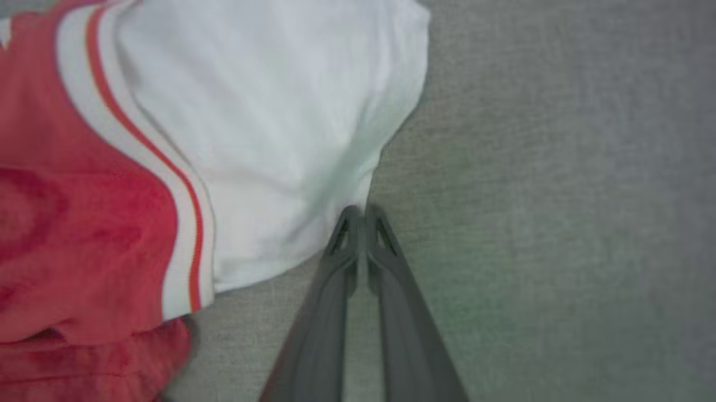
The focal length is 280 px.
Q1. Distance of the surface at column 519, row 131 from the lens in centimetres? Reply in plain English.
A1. Estimated at 10.0 cm.

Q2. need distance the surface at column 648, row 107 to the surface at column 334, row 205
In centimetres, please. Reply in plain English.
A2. Just about 11.9 cm.

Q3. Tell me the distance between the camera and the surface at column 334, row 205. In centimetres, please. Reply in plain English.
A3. Roughly 10.2 cm.

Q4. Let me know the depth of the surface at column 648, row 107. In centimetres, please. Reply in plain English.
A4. About 9.3 cm.

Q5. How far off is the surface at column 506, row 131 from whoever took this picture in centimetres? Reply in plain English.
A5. Depth: 10.0 cm.

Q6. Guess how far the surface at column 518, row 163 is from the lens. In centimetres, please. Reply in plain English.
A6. It's about 10.0 cm away.

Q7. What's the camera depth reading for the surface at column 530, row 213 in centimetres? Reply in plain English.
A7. Somewhere near 9.9 cm.

